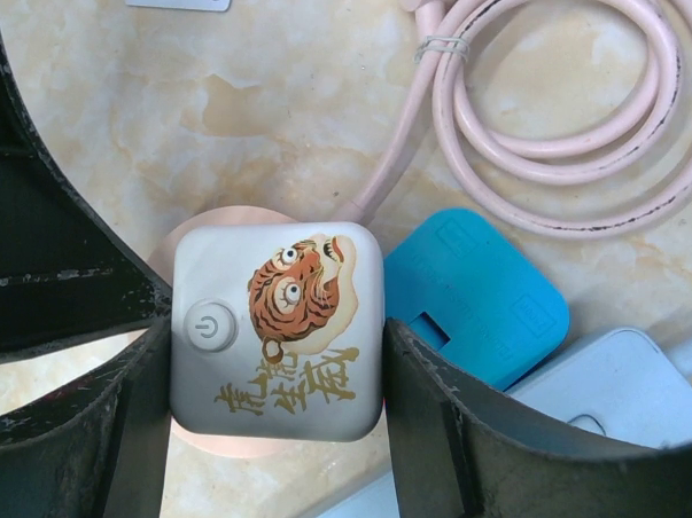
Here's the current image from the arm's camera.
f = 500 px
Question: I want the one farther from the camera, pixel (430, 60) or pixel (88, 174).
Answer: Pixel (88, 174).

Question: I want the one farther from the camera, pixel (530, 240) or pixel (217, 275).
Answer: Pixel (530, 240).

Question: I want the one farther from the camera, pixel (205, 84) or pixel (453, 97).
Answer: Pixel (205, 84).

